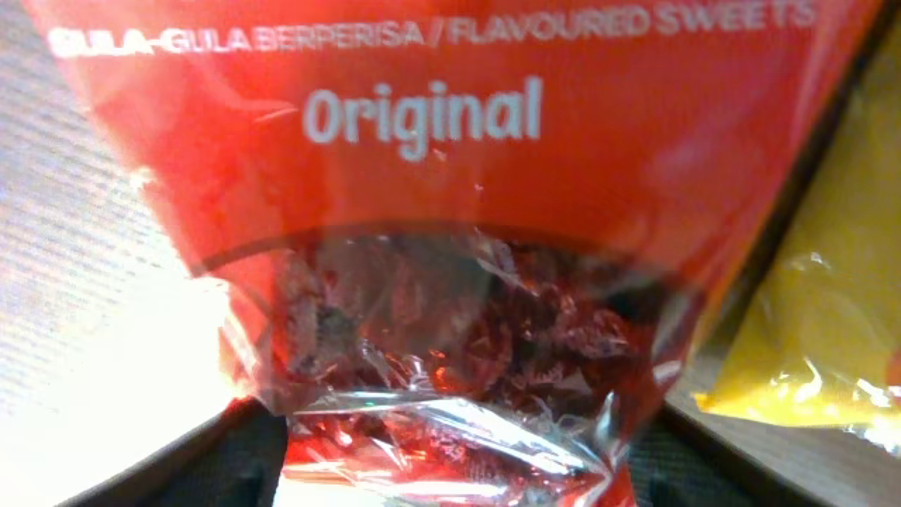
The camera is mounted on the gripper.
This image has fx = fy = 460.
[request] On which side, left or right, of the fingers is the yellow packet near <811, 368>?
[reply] right
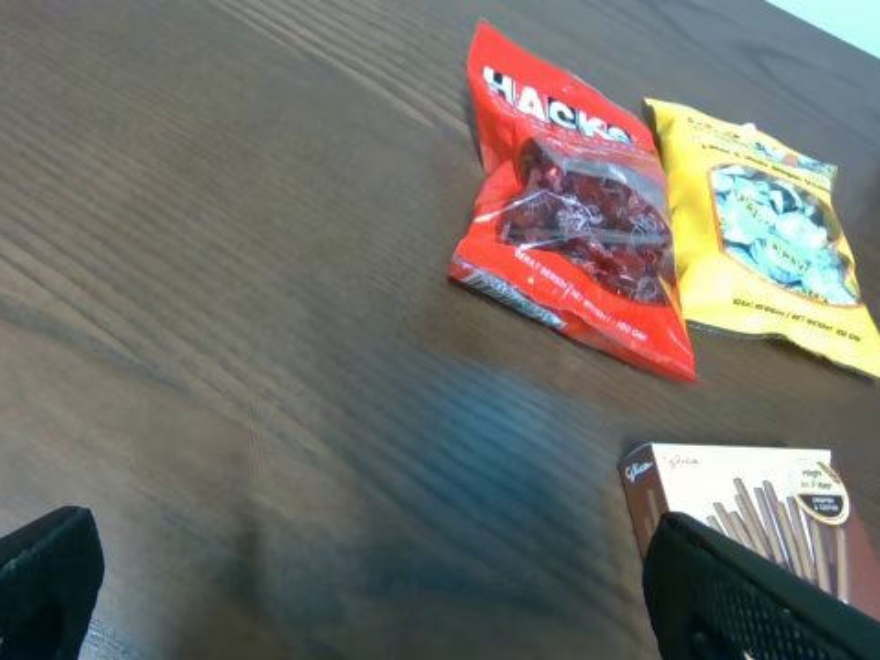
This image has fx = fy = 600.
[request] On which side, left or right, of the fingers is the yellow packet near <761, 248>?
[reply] right
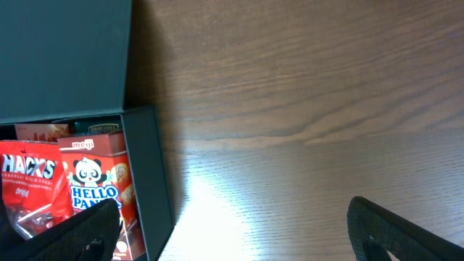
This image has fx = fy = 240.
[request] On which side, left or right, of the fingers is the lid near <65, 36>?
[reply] left
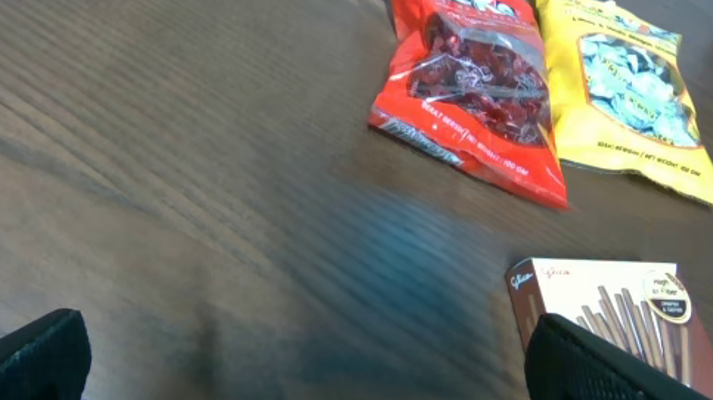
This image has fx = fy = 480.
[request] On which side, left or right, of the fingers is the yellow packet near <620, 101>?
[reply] right
